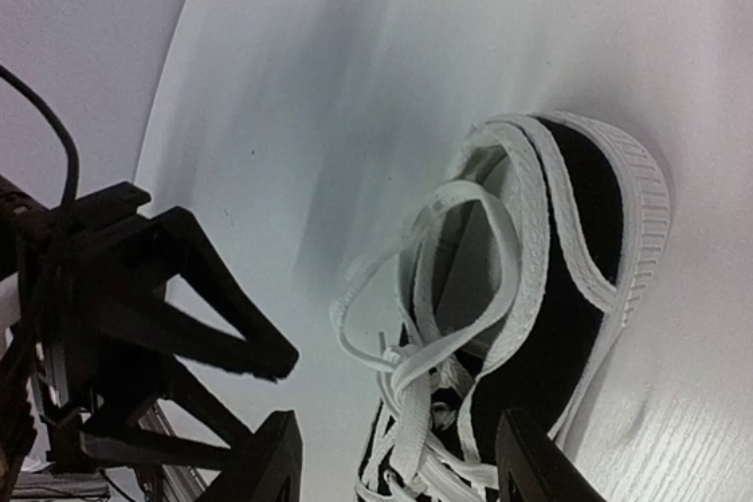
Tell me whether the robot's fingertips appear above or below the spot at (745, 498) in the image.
The robot's fingertips appear above the spot at (745, 498) in the image.

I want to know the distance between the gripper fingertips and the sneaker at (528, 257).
The distance separating the sneaker at (528, 257) from the fingertips is 5.5 cm.

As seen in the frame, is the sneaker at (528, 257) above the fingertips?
Yes.

